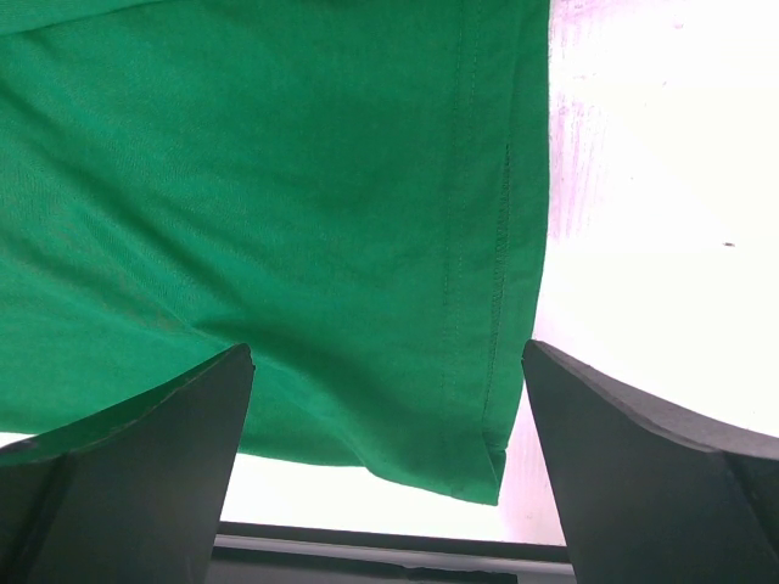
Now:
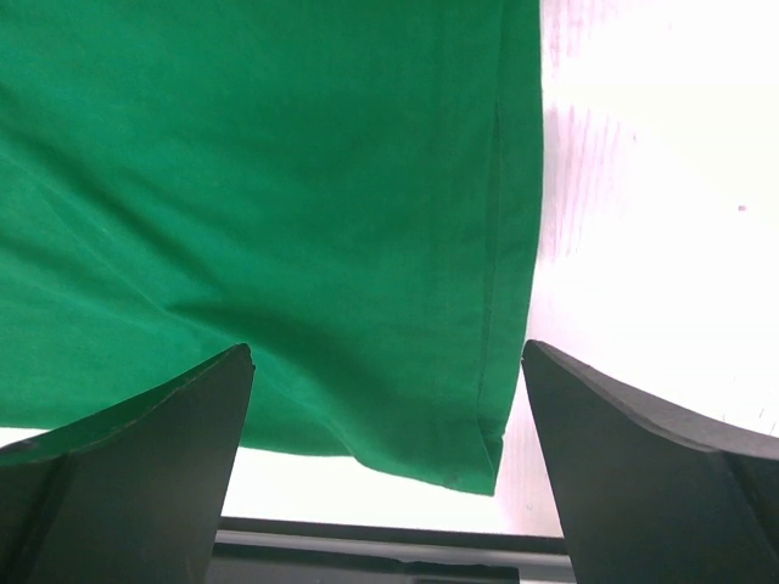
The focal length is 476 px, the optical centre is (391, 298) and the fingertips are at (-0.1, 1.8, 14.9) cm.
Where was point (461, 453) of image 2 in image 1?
[467, 465]
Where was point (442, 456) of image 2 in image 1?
[449, 468]
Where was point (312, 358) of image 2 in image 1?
[328, 374]
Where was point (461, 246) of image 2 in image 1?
[472, 274]
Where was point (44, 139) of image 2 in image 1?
[87, 169]
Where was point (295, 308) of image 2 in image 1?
[313, 327]
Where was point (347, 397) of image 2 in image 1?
[362, 411]
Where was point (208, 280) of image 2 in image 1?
[234, 299]
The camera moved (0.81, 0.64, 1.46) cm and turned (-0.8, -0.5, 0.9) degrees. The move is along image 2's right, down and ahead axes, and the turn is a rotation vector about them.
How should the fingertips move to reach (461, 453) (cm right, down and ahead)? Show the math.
Same point in image 1: (467, 465)
Lens distortion: small, but the shift is too small to rely on once the turn is undone
Depth ≈ 20.5 cm
Right of the camera = (x - centre x) · depth / focal length = (461 - 391) · 20.5 / 476 = 3.0 cm
Down from the camera = (y - centre y) · depth / focal length = (453 - 298) · 20.5 / 476 = 6.7 cm
Offset = (right, down, depth) - fingertips = (3.0, 6.7, 20.5) - (-0.1, 1.8, 14.9) = (3.1, 4.9, 5.6) cm
If I closed now, would that point be between the fingertips? no
